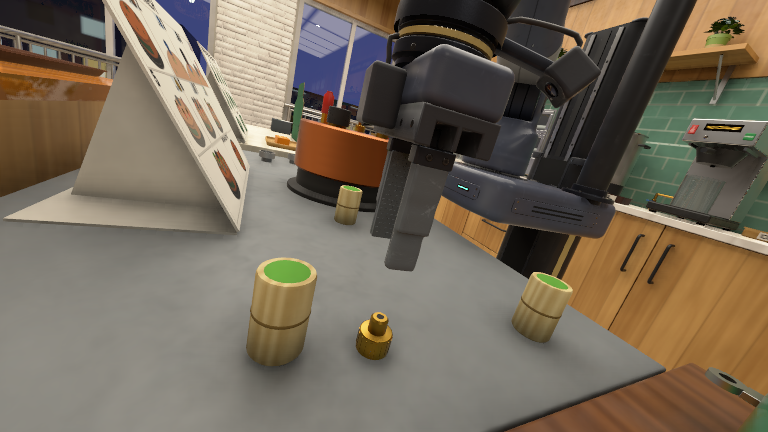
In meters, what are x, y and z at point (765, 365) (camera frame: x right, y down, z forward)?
(1.229, 0.482, 0.889)

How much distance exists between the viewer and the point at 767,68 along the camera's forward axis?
1346 mm

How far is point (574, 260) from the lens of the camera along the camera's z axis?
1.426m

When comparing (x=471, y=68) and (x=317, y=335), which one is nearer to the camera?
(x=471, y=68)

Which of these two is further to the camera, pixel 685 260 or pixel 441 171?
pixel 685 260

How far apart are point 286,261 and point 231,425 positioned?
89 millimetres

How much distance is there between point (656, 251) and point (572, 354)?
1293 mm

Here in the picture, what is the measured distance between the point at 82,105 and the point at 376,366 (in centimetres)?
64.6

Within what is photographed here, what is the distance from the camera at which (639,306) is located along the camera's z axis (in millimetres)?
1180

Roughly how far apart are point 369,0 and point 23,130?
4585 millimetres

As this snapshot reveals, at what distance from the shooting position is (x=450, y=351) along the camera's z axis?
232 mm

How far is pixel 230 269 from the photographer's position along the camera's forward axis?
26.7cm

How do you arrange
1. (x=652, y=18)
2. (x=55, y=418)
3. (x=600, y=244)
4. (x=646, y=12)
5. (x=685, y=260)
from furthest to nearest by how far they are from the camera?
1. (x=646, y=12)
2. (x=600, y=244)
3. (x=685, y=260)
4. (x=652, y=18)
5. (x=55, y=418)

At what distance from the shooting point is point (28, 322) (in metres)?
0.167

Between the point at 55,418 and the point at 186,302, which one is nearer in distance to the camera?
the point at 55,418

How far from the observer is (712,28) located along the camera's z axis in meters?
1.524

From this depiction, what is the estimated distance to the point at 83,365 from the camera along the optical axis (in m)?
0.151

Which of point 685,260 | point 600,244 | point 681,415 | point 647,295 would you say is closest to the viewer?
point 681,415

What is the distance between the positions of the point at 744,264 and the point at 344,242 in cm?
140.9

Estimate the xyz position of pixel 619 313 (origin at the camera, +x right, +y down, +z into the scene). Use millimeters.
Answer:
(1057, 438, 1238)

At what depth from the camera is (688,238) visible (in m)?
1.069

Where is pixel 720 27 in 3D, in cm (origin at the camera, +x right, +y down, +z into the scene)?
(172.7, -96.7, 141.6)

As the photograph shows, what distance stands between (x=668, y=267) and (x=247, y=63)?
13.716 feet
